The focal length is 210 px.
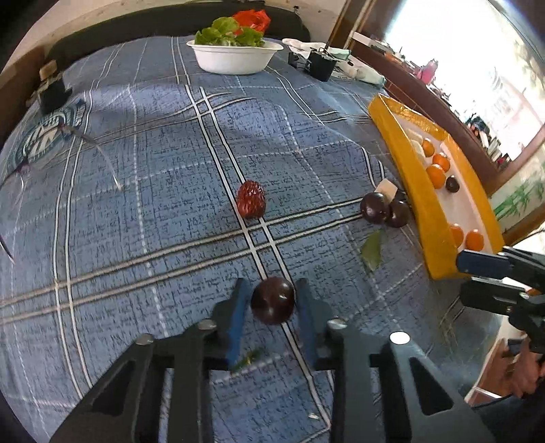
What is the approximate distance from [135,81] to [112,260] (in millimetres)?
285

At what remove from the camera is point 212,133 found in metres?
0.186

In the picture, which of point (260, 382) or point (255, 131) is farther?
point (255, 131)

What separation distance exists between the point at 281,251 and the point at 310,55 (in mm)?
398

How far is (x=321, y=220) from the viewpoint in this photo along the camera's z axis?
0.168 metres

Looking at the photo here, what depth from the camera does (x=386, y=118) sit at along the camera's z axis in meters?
0.252

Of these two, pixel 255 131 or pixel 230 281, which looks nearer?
pixel 230 281

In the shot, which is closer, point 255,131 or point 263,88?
point 255,131

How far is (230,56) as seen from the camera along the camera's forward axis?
8.28 inches

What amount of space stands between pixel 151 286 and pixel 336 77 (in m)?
0.515

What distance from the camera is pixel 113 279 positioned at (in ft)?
0.347

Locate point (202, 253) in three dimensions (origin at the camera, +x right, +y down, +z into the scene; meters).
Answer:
(-0.046, 0.016, 0.131)

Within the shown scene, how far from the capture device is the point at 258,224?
0.500ft

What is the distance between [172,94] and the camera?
0.581ft

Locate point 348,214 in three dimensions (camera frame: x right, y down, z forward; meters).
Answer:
(0.069, -0.014, 0.180)

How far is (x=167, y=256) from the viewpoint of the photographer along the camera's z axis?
12.4 cm

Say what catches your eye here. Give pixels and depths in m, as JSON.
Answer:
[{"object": "cloth", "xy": [153, 204], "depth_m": 0.138}, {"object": "dark plum", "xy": [273, 300], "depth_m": 0.105}, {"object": "tray", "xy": [413, 190], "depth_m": 0.203}]
